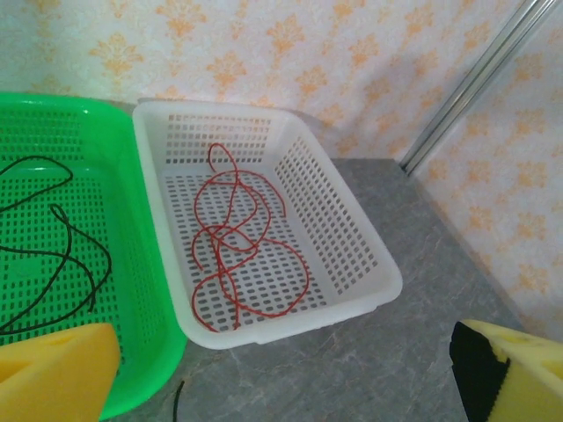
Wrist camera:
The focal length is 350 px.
<question>Find the depth of the spot at pixel <427, 208>.</question>
<answer>0.716 m</answer>
<question>The spot at pixel <210, 301> is it farther from camera than the spot at pixel <544, 33>?</question>
<answer>Nope</answer>
<question>Can you estimate how far the spot at pixel <427, 208> is from the spot at pixel <210, 301>?</question>
<answer>0.507 m</answer>
<question>I want to know how far the spot at pixel <534, 90> is from the camera.</question>
<answer>0.597 m</answer>
<question>Determine whether the spot at pixel <304, 88> is located at a distance greater than 0.2 m from the camera.</question>
<answer>Yep</answer>
